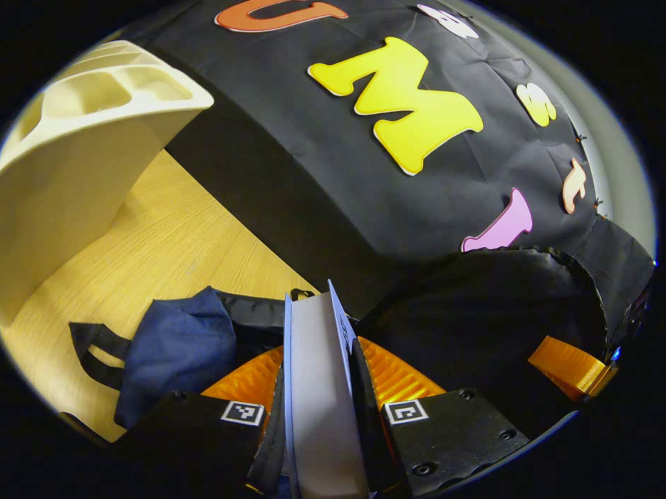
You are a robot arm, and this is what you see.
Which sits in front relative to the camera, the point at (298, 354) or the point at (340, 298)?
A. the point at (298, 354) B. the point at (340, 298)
A
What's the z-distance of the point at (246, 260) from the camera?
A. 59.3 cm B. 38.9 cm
B
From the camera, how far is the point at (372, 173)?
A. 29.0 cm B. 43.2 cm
B
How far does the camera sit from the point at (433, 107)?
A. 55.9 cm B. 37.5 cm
B
